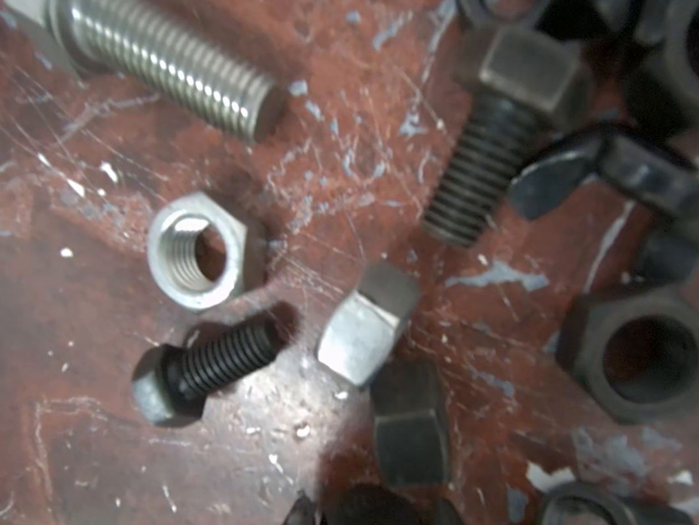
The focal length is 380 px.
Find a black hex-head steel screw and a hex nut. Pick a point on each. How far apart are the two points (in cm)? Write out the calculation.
Black hex-head steel screw: at (176, 374), depth ≈ 8.8 cm
Hex nut: at (198, 212), depth ≈ 8.1 cm
Offset in the image plane ≈ 3.5 cm
Depth offset = 8.8 - 8.1 = 0.7 cm
Total distance = √(offset in the image plane² + depth offset²) = √(3.5² + 0.7²) = 3.6 cm
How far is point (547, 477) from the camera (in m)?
0.09
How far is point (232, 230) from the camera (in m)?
0.08
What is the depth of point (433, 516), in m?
0.09
